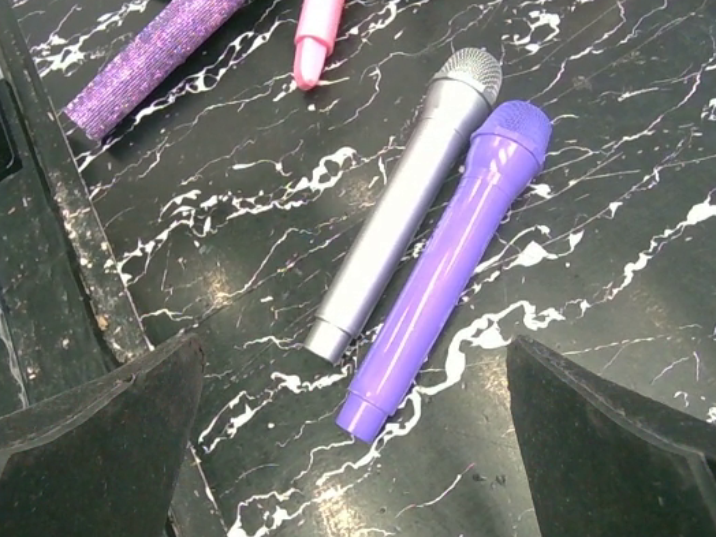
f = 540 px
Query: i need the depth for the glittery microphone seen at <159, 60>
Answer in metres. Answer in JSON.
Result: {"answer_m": 0.456}
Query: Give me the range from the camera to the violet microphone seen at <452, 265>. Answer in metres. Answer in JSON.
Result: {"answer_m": 0.321}
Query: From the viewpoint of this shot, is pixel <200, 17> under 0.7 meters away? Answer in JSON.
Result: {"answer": true}
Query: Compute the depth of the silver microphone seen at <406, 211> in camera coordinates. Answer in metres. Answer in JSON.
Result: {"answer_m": 0.344}
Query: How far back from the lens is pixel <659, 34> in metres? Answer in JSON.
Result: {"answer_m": 0.391}
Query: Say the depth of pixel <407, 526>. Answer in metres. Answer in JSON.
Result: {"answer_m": 0.300}
